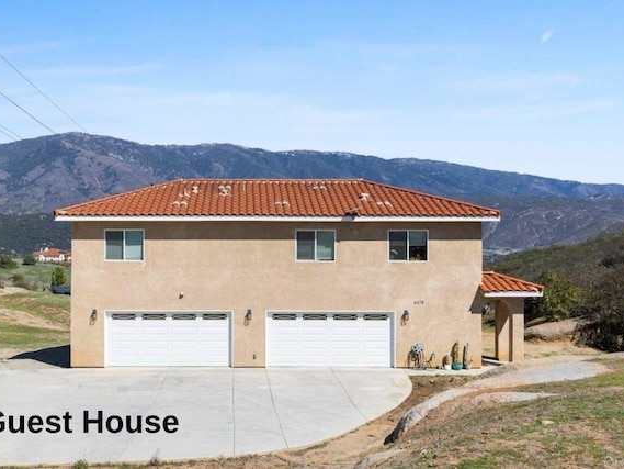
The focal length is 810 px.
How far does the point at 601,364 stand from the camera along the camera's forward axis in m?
24.2

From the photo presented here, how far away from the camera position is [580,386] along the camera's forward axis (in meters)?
19.0

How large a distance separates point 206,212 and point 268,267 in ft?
8.71

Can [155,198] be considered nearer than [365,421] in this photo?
No

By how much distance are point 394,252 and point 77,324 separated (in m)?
10.5

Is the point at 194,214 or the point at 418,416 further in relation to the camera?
the point at 194,214

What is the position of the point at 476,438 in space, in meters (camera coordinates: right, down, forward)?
(2.63, 3.26, 12.97)

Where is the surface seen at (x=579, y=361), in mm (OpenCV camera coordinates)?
(8281, 3937, 25109)

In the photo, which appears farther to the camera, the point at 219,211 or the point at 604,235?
the point at 604,235

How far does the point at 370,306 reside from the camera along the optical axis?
2637cm

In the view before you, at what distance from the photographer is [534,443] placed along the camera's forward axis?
40.4ft

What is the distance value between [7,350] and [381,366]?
1391 centimetres

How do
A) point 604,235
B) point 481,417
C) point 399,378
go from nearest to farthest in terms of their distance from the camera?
point 481,417, point 399,378, point 604,235

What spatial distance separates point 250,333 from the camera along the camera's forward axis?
85.8 feet

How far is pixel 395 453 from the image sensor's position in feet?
45.6

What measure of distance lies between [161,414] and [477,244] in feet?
40.0

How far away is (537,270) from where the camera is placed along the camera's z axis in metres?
52.0

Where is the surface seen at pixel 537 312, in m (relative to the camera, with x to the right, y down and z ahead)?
(10.36, 3.57, 37.20)

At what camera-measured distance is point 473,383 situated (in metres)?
21.7

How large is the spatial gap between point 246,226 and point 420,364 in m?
7.19

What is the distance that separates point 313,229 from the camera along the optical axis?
26360 millimetres

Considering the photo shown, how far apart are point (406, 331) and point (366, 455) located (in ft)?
35.9

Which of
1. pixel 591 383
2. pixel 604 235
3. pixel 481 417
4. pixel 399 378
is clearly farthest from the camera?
pixel 604 235
